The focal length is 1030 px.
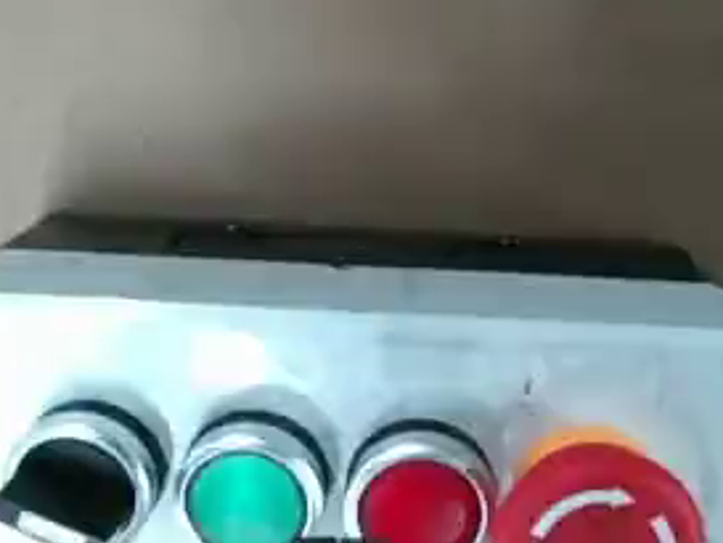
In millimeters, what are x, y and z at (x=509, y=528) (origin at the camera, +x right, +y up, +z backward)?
(27, -47, -187)

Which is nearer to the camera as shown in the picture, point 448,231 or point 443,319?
point 443,319

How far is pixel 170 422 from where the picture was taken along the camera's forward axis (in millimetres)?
206

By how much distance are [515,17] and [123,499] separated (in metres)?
0.141

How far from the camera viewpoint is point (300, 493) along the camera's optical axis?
0.646 feet

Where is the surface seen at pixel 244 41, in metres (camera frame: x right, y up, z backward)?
(-0.028, 0.056, -0.250)

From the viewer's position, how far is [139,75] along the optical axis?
25.4 centimetres

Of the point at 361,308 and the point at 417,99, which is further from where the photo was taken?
the point at 417,99

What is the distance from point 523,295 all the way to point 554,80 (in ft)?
0.213

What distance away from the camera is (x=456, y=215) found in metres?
0.259

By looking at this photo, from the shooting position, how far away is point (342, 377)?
202mm

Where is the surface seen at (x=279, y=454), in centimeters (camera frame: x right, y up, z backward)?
(-1.5, -3.5, -19.6)

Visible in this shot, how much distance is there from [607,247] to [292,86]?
3.48 inches

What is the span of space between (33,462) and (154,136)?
9.3cm

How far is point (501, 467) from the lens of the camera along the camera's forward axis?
203mm

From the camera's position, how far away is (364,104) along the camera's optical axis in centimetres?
25.3

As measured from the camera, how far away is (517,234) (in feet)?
0.850

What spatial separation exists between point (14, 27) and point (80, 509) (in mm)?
124

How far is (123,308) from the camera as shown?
0.203 m

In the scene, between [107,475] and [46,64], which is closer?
[107,475]

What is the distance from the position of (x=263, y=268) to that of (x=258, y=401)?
0.033 meters
